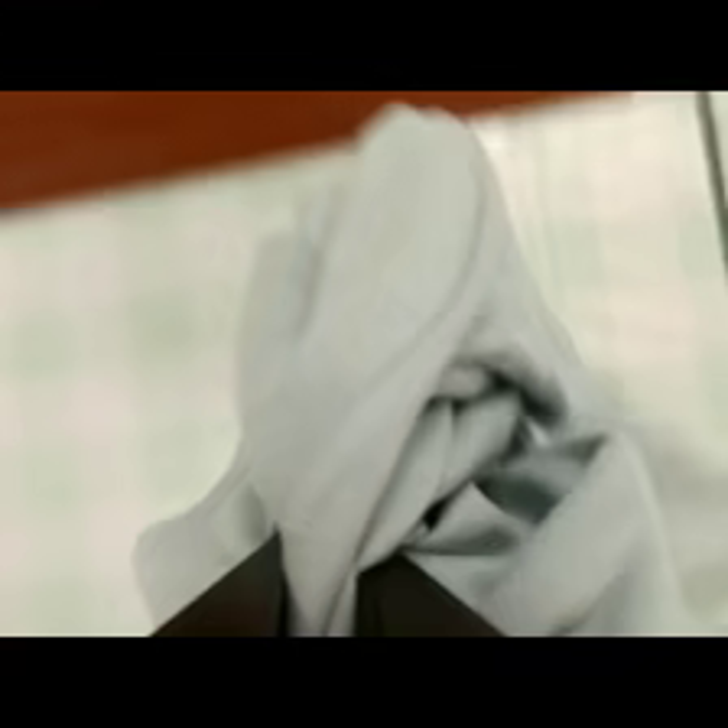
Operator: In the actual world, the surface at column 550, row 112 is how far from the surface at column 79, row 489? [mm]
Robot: 354 millimeters
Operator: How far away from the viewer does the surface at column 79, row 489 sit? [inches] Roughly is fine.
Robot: 17 inches
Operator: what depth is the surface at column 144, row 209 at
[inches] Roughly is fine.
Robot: 18 inches
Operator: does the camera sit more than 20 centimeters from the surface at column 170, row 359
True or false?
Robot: true
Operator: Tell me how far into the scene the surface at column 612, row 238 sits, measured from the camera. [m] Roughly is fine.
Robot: 0.42 meters
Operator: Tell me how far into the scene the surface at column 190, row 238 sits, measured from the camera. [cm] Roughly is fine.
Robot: 44 centimeters
